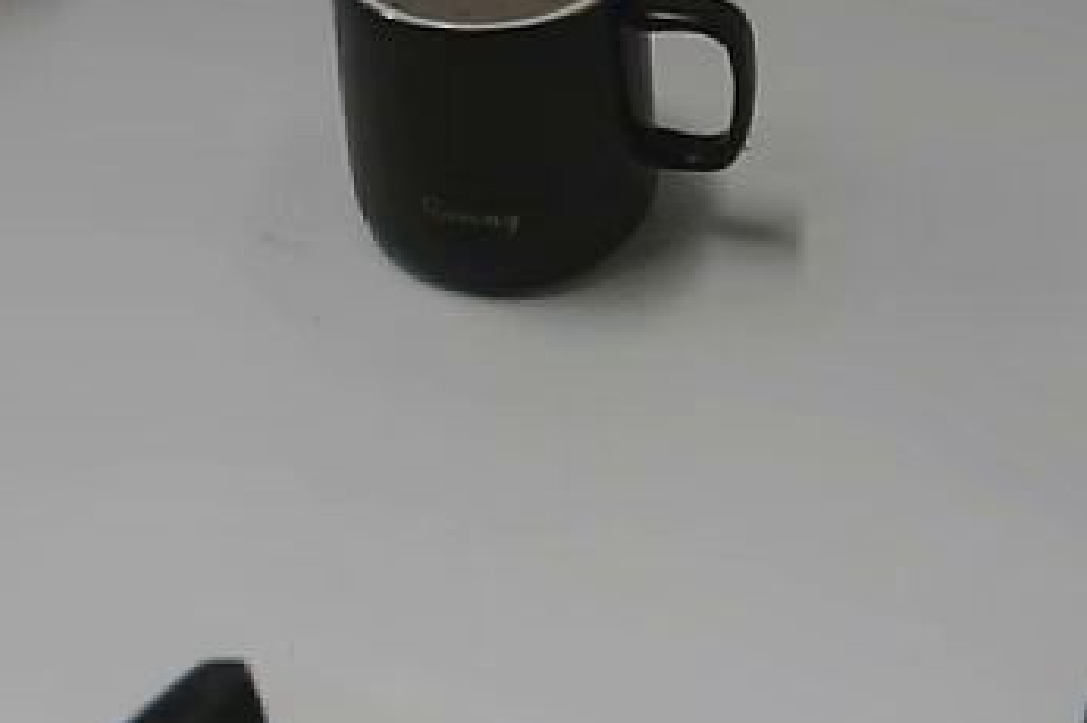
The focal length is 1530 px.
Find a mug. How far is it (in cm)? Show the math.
Location: (559, 164)
Edges: (341, 92), (753, 51)
Size in the image = sqrt((753 - 341)^2 + (92 - 51)^2) = 414 px
Real size ≈ 11.0 cm
Depth = focal length * real size / size in the image = 1530 * 11.0 / 414 = 40.7 cm
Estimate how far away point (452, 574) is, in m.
0.379
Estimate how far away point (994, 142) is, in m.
0.486
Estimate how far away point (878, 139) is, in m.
0.486
